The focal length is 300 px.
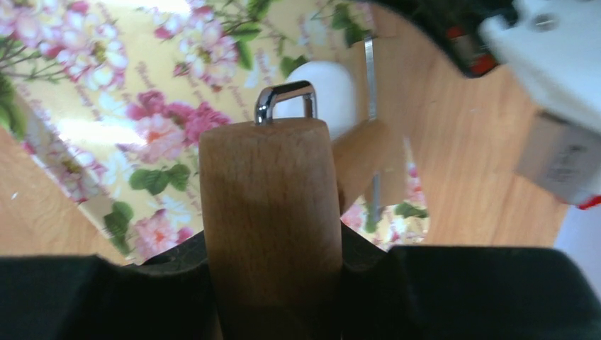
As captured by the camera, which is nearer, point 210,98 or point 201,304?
point 201,304

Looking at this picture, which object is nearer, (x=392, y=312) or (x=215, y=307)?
(x=392, y=312)

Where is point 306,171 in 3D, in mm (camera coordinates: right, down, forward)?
(2, 1, 73)

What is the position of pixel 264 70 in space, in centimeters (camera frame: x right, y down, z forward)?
(-2.2, -6.4, 19.8)

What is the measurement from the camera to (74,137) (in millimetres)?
174

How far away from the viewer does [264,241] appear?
7.1 centimetres

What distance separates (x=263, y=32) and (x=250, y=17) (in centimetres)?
1.2

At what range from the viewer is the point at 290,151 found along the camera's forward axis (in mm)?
71

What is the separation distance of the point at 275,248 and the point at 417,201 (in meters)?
0.227

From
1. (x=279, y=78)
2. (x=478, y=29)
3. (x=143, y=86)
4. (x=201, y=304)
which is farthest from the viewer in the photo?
(x=279, y=78)

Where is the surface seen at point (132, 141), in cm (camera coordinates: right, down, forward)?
(-10.1, -1.6, 18.5)

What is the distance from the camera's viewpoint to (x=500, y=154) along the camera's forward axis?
1.004 ft

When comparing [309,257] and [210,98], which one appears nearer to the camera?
[309,257]

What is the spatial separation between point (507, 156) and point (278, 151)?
0.326 metres

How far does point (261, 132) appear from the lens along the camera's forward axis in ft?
0.234

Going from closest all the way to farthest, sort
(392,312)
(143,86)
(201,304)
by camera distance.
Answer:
(392,312)
(201,304)
(143,86)

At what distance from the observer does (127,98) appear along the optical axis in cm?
17.7

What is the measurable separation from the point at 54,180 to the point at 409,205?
0.859ft

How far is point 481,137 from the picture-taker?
289 mm

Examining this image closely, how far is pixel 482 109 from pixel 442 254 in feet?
0.966

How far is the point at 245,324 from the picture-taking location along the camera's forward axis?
76mm

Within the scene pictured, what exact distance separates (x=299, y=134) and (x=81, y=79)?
0.158m

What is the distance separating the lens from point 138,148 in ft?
0.613
